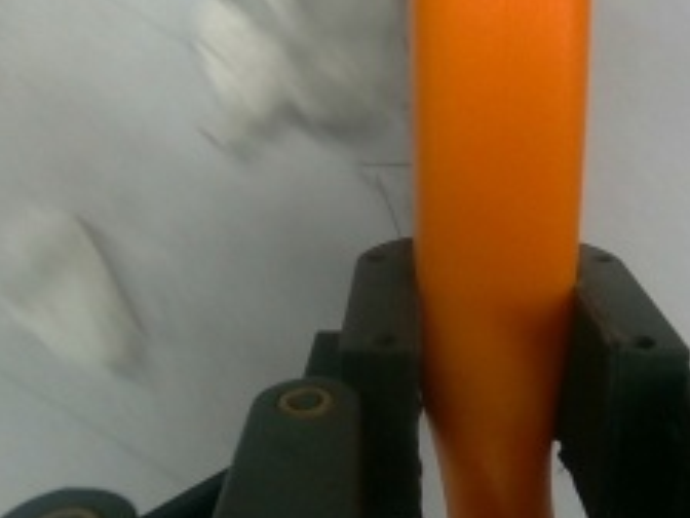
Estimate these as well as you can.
- What's the camera depth reading for the orange handle at 497,198? Roughly is fine.
- 8 cm
- Farther one, pixel 7,331 or pixel 497,346?
- pixel 7,331
- Identify the one closer to the camera: pixel 386,386 or pixel 288,81.
- pixel 386,386
- What's the distance from my viewpoint to pixel 374,66? Roughly is fine.
- 15 cm
- Find out if pixel 93,365 is farther than 8 cm from the camera
- yep
- Say the depth of pixel 386,13. Roughly is fine.
- 15 cm
- Estimate the real-world distance between pixel 386,13 and the orange handle at 497,198. Roughly is fine.
- 9 cm
